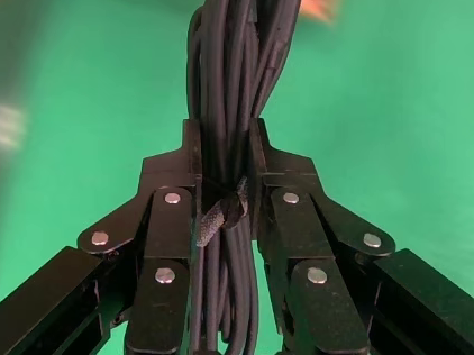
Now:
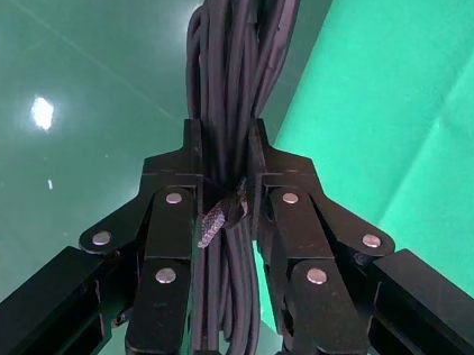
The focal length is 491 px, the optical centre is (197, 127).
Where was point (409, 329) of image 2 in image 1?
on the gripper
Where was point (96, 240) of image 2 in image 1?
on the gripper
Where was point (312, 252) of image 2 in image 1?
on the gripper
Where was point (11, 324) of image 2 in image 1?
on the gripper
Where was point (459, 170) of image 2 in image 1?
hidden
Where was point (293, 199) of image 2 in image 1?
on the gripper
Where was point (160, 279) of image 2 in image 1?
on the gripper
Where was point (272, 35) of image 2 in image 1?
moved
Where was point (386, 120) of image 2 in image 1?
hidden
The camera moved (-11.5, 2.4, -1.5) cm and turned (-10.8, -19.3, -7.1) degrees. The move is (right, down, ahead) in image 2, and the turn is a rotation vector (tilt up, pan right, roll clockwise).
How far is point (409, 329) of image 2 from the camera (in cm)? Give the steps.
Match in image 1: it moves with the camera, so can't triangulate
Estimated depth: about 9.4 cm
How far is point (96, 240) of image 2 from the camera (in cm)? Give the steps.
Match in image 1: it moves with the camera, so can't triangulate
Estimated depth: about 10.8 cm
